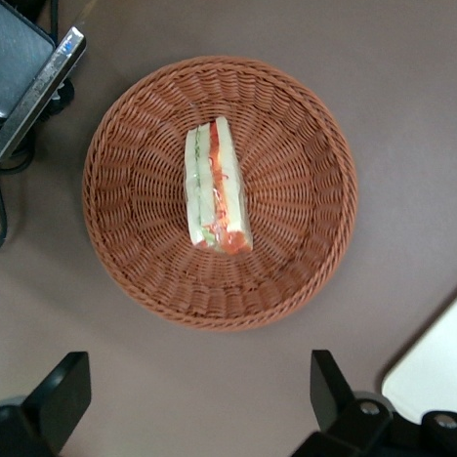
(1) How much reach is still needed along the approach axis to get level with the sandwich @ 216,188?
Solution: About 0.202 meters, forward only.
